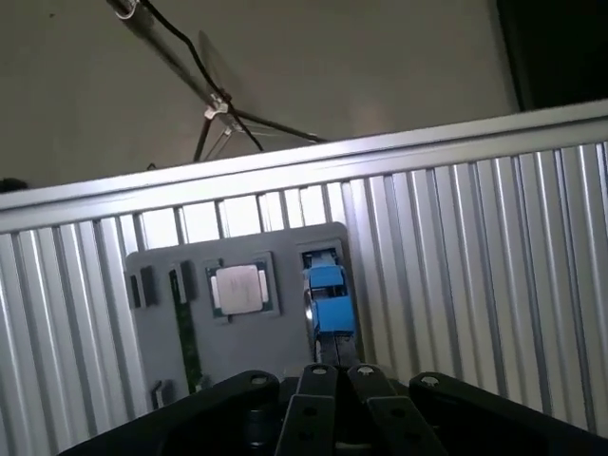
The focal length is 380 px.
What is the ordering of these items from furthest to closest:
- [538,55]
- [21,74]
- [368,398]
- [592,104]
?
[21,74] → [538,55] → [592,104] → [368,398]

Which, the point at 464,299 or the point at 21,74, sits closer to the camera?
the point at 464,299

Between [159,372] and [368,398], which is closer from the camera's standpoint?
[368,398]

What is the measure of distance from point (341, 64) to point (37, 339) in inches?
42.54

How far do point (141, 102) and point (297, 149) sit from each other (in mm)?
1015

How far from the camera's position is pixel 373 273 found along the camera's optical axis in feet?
1.151

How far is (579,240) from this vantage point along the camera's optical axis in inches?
13.79

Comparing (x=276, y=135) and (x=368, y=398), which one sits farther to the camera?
(x=276, y=135)

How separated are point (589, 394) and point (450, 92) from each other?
3.304 ft

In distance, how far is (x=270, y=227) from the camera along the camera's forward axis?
351 millimetres

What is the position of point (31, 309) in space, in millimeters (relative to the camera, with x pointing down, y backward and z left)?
(73, -358, 261)

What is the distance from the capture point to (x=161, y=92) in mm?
1166

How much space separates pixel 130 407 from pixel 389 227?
11.84 inches

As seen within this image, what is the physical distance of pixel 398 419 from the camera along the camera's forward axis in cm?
9.3

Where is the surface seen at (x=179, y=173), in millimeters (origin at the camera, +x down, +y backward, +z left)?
(-56, -350, 116)

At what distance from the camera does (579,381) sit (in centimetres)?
35.3

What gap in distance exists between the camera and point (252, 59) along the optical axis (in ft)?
3.792

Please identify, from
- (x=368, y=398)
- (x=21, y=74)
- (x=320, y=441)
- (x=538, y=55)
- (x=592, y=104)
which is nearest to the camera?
(x=320, y=441)

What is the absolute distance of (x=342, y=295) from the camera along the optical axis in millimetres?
198

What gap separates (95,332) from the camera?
357 mm

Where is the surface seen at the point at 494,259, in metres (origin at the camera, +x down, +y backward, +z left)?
(0.025, -0.351, -0.179)

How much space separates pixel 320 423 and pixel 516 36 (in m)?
1.297

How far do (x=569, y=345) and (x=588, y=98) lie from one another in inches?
39.86
